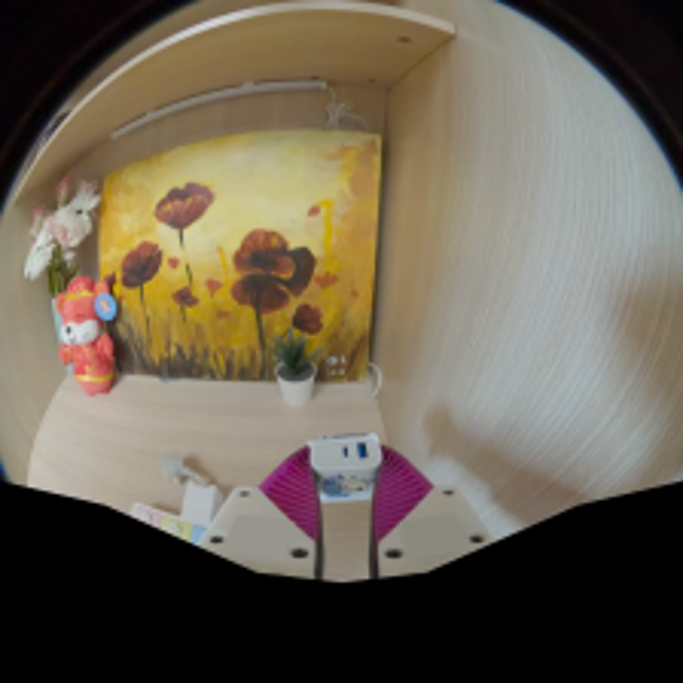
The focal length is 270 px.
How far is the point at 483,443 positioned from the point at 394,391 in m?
0.19

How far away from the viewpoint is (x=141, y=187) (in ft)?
0.91

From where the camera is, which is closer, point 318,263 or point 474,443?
point 474,443

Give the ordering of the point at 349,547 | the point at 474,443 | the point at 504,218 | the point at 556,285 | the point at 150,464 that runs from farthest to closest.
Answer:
the point at 150,464 → the point at 349,547 → the point at 474,443 → the point at 504,218 → the point at 556,285

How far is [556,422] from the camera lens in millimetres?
87

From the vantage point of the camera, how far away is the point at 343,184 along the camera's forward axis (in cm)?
31.9

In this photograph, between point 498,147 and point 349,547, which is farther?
point 349,547

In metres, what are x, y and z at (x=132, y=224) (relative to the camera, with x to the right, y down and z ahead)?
(-0.344, -0.191, 0.298)

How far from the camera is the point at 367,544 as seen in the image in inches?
9.06

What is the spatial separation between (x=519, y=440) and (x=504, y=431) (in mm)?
14

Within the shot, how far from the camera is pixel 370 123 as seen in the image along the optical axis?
0.992 ft

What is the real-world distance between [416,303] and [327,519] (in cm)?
26.0

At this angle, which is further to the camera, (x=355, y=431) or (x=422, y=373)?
(x=355, y=431)

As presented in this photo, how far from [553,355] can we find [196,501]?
33.2cm

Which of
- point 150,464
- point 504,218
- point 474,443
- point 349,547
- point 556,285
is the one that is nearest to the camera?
point 556,285

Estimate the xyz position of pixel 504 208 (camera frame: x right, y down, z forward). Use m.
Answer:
(0.093, -0.075, 0.117)

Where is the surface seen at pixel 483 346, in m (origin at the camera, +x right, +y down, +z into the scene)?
(0.090, 0.003, 0.153)

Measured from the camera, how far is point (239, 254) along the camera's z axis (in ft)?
1.13

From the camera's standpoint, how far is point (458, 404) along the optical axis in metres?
0.18

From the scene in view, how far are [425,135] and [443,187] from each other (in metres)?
0.08

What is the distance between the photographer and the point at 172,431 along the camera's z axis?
0.33 meters

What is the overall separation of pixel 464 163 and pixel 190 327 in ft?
1.38

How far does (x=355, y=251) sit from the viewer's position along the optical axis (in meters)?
0.36
